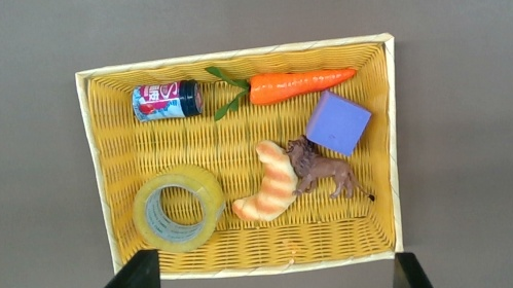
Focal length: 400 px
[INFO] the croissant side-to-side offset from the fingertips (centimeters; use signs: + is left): 2.7
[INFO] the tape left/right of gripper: left
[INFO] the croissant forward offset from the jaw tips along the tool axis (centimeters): 36.0
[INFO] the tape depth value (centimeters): 53.9
